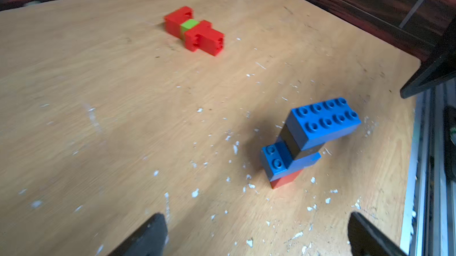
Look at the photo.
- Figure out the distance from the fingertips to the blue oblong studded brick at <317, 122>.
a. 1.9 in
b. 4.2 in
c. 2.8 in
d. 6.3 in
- b
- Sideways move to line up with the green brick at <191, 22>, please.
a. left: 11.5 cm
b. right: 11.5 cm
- a
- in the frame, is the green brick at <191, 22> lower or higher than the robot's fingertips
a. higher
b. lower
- a
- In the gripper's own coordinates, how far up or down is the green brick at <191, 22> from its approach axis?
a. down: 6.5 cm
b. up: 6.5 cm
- b
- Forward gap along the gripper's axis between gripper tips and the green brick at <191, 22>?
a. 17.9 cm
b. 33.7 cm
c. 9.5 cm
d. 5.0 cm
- b
